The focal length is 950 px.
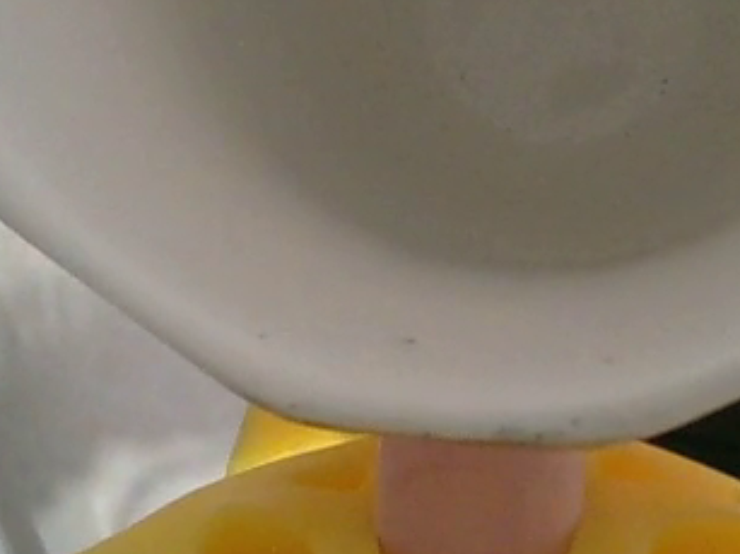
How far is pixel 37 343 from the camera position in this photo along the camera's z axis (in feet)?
2.328

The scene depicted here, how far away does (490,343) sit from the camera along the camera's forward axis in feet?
0.200

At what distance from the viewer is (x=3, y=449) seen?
0.719m

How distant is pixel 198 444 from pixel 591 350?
2.209 feet

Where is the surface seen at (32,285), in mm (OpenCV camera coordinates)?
(-239, 4, 705)

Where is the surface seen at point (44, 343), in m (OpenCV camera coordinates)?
(-0.231, 0.045, 0.709)

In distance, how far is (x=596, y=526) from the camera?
72mm

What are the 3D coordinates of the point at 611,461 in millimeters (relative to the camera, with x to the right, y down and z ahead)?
(21, 16, 82)

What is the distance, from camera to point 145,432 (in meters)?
0.710

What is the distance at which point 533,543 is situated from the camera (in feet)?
0.239

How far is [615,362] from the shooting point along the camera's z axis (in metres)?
0.056

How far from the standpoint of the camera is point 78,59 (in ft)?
0.236

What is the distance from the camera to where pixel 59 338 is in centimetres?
70.8
